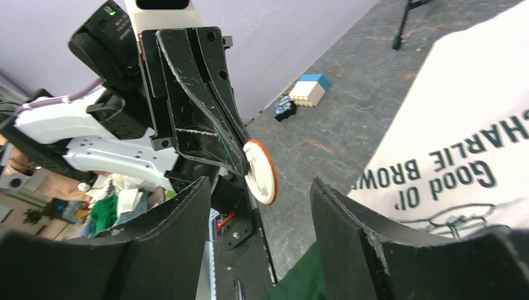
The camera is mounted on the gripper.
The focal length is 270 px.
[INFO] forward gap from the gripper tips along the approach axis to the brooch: 14 millimetres
